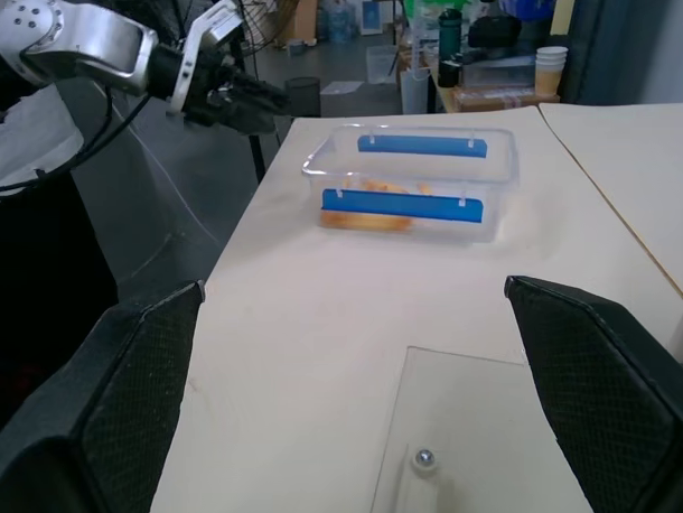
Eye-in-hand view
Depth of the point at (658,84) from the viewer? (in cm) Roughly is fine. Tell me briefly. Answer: The point at (658,84) lies at roughly 95 centimeters from the camera.
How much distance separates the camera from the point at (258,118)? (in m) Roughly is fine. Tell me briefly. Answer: The point at (258,118) is at a depth of 0.42 meters.
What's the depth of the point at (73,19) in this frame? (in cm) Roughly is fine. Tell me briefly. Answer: The range from the camera to the point at (73,19) is 34 centimeters.
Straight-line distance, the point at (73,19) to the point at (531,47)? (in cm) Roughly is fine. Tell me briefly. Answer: Straight-line distance, the point at (73,19) to the point at (531,47): 99 centimeters.
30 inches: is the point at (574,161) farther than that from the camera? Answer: Nope.
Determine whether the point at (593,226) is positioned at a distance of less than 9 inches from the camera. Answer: Nope.
